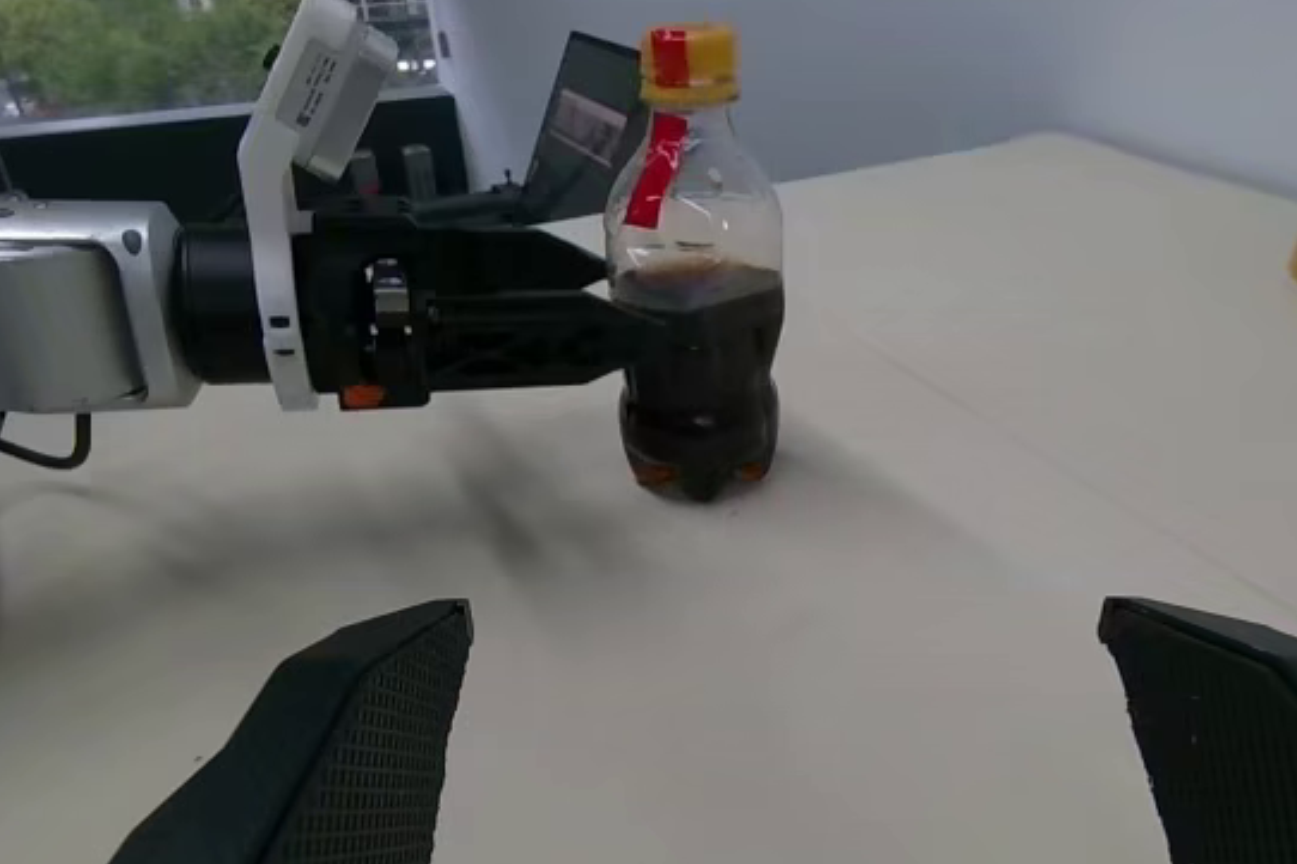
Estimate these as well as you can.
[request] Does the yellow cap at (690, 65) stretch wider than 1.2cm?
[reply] Yes
